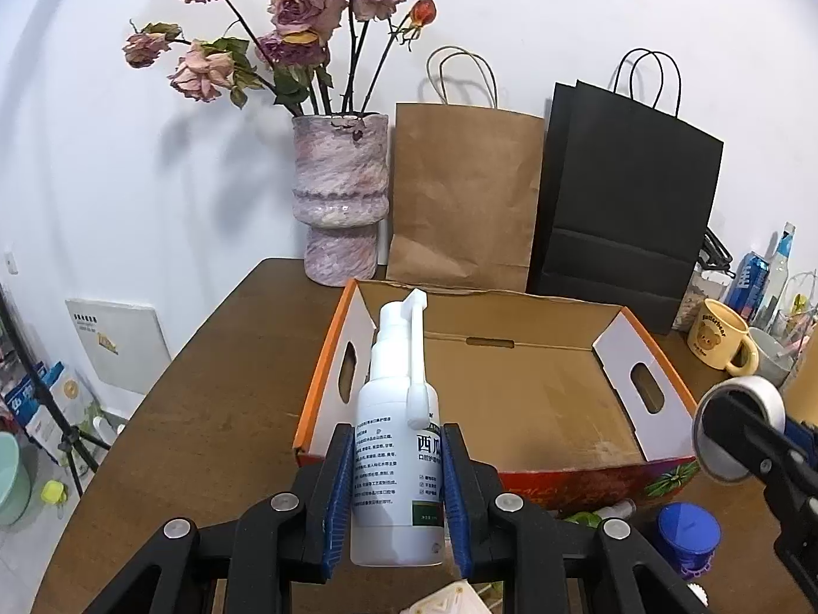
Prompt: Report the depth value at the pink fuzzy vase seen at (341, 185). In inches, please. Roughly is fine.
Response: Roughly 16 inches from the viewpoint.

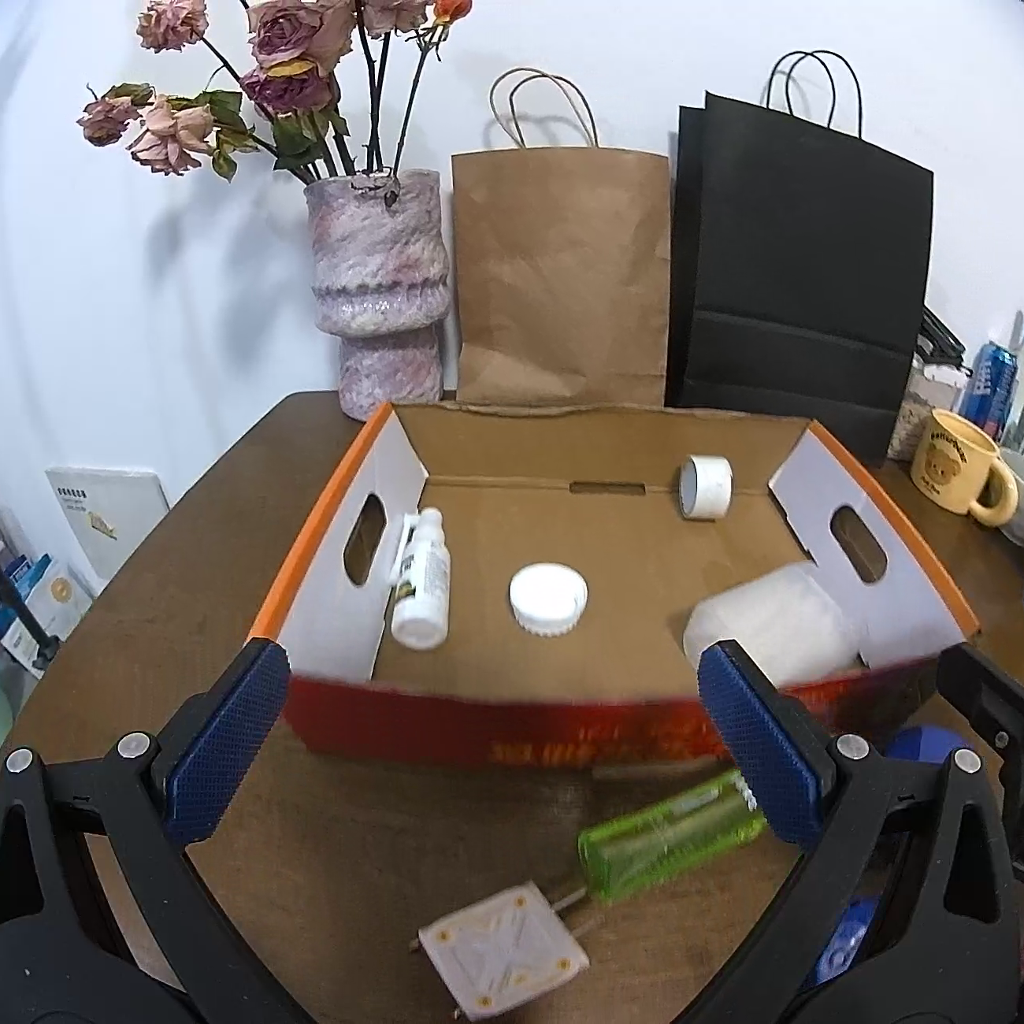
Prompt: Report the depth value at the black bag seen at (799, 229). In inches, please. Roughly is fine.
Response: Roughly 12 inches from the viewpoint.

